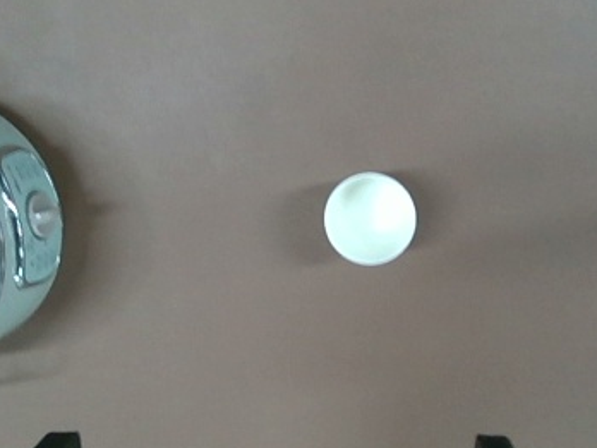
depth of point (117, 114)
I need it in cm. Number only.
63.9

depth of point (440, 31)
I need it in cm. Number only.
61.0

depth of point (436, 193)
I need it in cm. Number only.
63.6

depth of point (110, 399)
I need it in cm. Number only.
69.1

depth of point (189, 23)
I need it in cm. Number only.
62.1

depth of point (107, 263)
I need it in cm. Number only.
66.6

